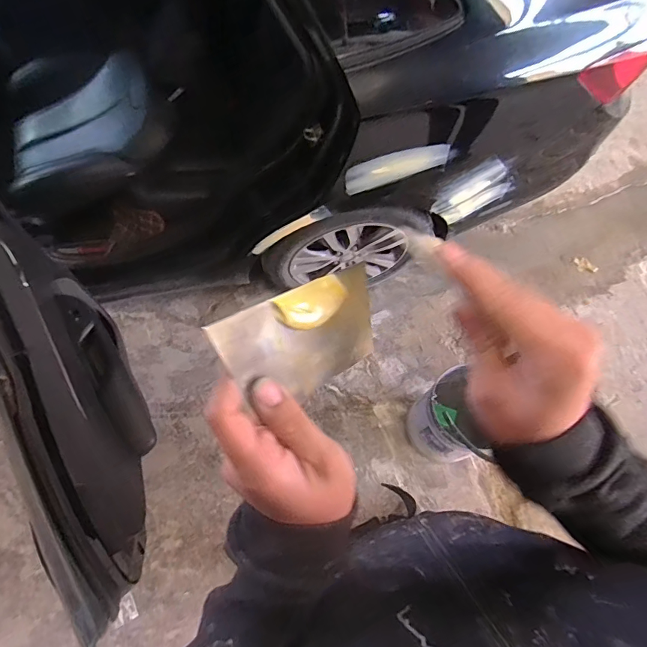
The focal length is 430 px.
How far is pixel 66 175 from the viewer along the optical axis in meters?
1.36

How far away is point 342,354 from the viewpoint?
31.6cm

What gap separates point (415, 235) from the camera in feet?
4.96

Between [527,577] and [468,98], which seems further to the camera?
[468,98]

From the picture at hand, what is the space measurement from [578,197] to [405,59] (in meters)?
1.11

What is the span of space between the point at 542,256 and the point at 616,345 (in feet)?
1.60

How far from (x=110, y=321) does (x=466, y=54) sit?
4.962 feet

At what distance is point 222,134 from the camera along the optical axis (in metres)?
1.38

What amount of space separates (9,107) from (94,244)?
2.309 ft

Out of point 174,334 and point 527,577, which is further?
point 174,334

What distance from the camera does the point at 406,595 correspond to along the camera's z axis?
30.9 centimetres

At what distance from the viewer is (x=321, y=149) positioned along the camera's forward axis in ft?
3.71

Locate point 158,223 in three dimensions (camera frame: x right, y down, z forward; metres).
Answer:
(-0.592, -0.352, 1.487)

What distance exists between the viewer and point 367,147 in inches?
72.38

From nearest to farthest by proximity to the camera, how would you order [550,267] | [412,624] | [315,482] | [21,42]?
[315,482], [412,624], [21,42], [550,267]

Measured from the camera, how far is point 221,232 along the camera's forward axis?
1.56 m

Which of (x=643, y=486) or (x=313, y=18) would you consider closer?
(x=643, y=486)

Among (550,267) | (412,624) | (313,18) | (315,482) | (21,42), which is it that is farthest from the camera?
(550,267)

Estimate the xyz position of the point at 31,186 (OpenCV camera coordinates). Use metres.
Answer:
(-0.963, -0.448, 1.350)

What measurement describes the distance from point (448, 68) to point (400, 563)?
5.717 ft

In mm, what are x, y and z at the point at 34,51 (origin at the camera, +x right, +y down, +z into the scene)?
(-1099, -1027, 1576)

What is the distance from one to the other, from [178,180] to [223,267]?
0.35m

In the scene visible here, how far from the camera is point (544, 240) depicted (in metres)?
2.07
